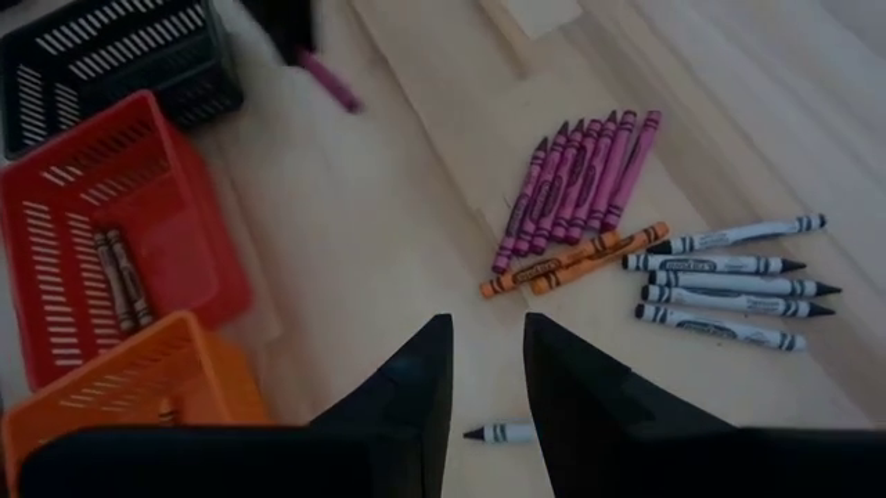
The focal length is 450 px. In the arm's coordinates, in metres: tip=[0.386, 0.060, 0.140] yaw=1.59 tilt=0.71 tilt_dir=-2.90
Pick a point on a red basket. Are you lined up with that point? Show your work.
Red basket: pixel (83, 208)
Spot straight below the gripper: (515, 370)
Gap right in the image ~ -0.291 m
Gap up in the image ~ 0.111 m
Image right, in the arm's axes = (cos(yaw), sin(yaw)) = (cos(1.59), sin(1.59)) = (-0.019, 1.000)
Image up, in the arm's axes = (-sin(yaw), cos(yaw)) = (-1.000, -0.019)
Move = gap right * image right + gap up * image up = -0.291 * (-0.019, 1.000) + 0.111 * (-1.000, -0.019) = (-0.105, -0.293) m
Goal = tip + move = (0.386, 0.060) + (-0.105, -0.293) = (0.281, -0.233) m
Length of the move = sqrt((-0.105)**2 + (-0.293)**2) = 0.311 m
Lined up (within 0.02 m)? 0.311 >= 0.02, so no
